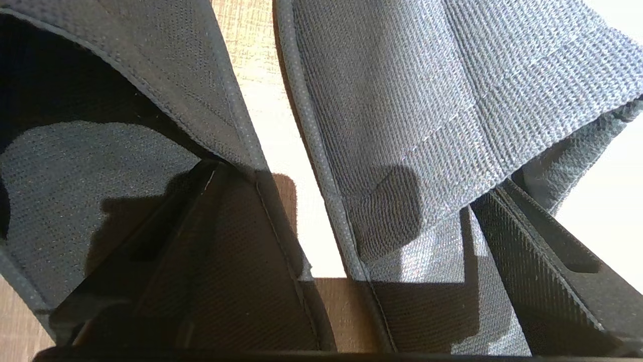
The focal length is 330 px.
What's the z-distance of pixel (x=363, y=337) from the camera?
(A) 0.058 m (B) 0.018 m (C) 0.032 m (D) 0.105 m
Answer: (D) 0.105 m
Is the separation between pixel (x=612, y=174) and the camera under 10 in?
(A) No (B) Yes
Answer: (B) Yes
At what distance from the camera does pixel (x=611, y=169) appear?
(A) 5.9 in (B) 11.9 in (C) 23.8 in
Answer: (A) 5.9 in
